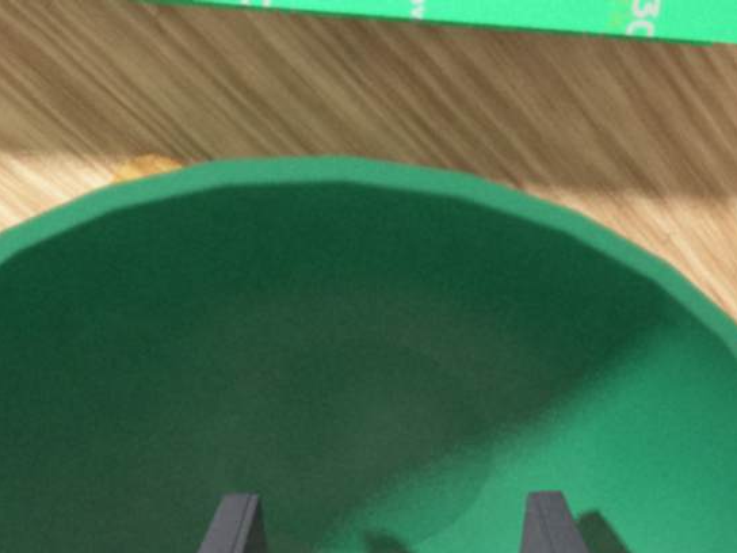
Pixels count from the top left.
In the direction the gripper is pointing, how far off is the spot at pixel [398, 21]? -> 0.028 m
Would the gripper have to move left or right to meet the spot at pixel [468, 492]? -> right
Within 0.04 m, is the end effector aimed at the bowl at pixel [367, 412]? (Y/N) -> Y
Is the gripper more to the left than the spot at pixel [450, 33] is? (Y/N) -> Y
In the direction the gripper is pointing, how far off is the bowl? -> 0.023 m
